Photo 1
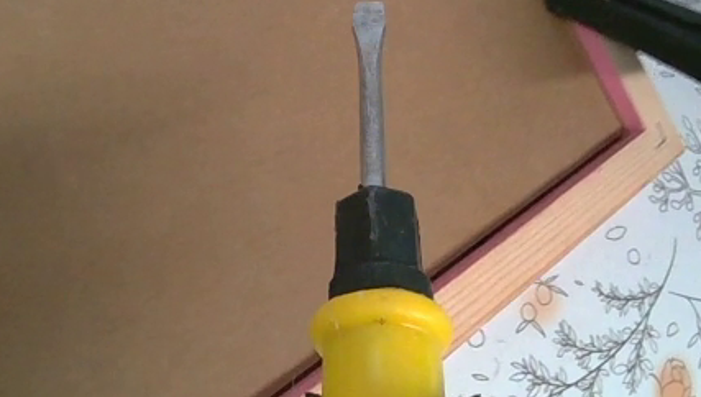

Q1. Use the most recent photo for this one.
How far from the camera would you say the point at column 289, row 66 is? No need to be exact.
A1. 19 cm.

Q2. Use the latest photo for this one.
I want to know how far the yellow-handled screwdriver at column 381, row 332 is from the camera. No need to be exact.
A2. 9 cm.

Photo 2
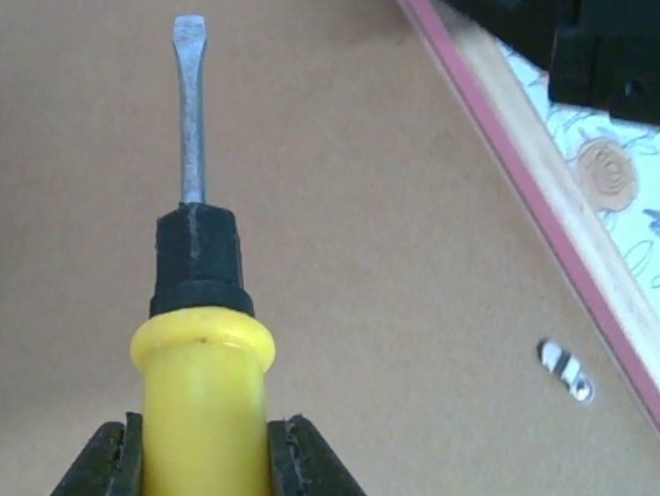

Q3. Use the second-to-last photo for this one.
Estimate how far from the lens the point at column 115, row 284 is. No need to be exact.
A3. 16 cm.

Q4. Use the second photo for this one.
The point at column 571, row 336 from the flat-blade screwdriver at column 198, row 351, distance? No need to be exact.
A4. 18 cm.

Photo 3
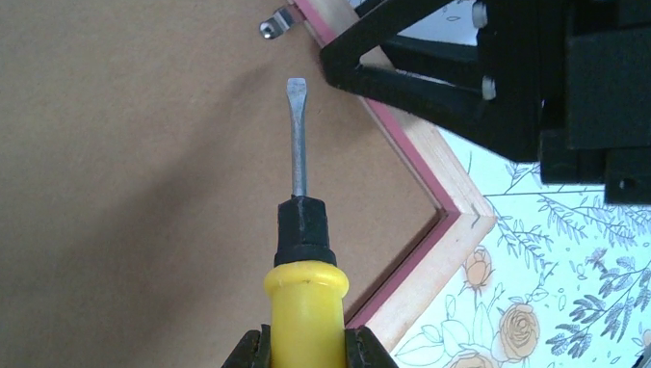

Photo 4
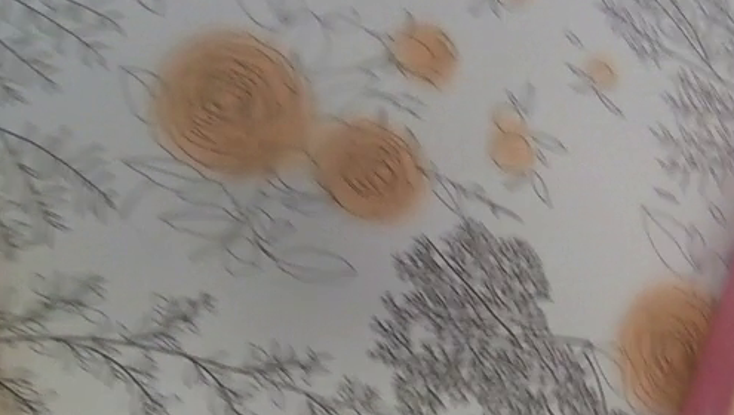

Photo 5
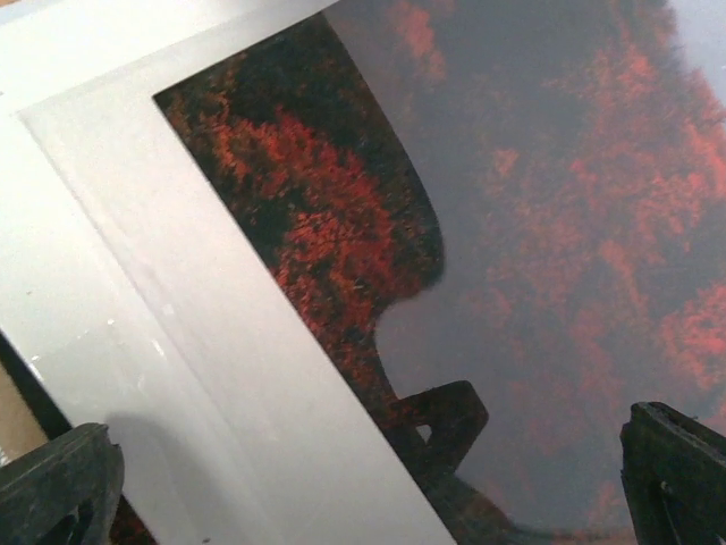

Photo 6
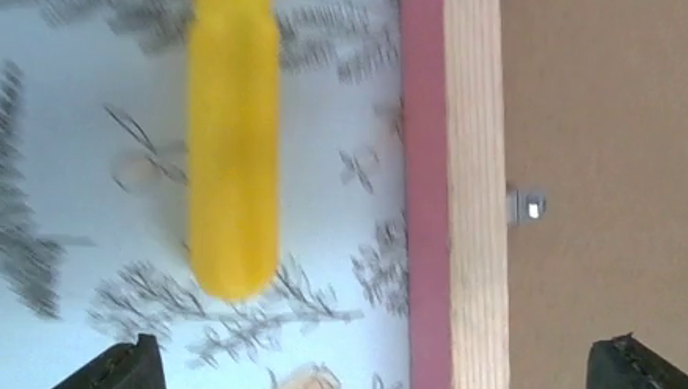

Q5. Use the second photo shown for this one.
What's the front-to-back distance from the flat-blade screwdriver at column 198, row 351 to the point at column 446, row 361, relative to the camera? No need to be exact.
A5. 13 cm.

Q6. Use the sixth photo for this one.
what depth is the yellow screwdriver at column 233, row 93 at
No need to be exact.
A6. 13 cm.

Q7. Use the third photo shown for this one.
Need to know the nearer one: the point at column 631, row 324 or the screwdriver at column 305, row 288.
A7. The screwdriver at column 305, row 288.

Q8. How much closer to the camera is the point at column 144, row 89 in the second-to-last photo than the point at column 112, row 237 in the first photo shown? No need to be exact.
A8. 6 cm.

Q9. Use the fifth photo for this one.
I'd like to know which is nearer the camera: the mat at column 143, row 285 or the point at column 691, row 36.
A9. The mat at column 143, row 285.

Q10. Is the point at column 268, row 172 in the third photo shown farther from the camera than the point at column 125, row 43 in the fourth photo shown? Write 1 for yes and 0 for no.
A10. 0

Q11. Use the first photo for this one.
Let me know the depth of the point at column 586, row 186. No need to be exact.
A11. 23 cm.

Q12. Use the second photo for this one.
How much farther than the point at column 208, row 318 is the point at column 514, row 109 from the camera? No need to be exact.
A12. 15 cm.

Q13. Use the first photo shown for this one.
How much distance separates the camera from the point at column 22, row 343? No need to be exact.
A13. 15 cm.

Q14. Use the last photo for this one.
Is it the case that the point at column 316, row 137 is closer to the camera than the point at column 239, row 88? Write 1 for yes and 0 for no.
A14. 0

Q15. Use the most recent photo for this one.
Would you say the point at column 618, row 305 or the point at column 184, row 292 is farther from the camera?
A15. The point at column 618, row 305.

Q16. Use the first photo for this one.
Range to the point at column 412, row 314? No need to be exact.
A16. 9 cm.

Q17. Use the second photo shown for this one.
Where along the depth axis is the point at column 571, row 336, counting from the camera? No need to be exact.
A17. 24 cm.

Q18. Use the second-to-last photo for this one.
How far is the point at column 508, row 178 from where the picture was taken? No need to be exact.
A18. 13 cm.

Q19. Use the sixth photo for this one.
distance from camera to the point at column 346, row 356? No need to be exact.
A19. 16 cm.

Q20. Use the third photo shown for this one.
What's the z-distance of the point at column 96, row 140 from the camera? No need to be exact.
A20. 13 cm.

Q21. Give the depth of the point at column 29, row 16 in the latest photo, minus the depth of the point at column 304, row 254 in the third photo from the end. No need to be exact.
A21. -4 cm.

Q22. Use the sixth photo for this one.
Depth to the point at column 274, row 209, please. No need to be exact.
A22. 14 cm.

